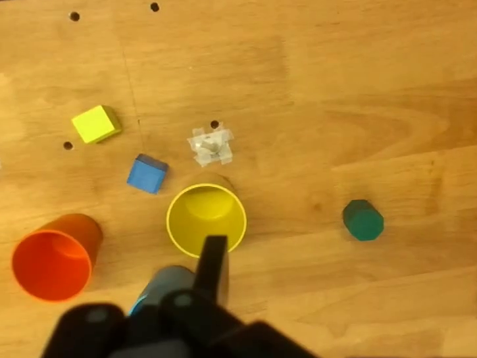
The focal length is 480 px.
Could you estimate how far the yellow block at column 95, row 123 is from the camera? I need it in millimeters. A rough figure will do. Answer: 490 mm
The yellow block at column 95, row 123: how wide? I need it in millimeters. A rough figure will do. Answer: 39 mm
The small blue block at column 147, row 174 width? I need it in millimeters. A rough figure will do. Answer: 34 mm
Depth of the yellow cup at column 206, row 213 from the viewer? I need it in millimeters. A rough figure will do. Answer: 555 mm
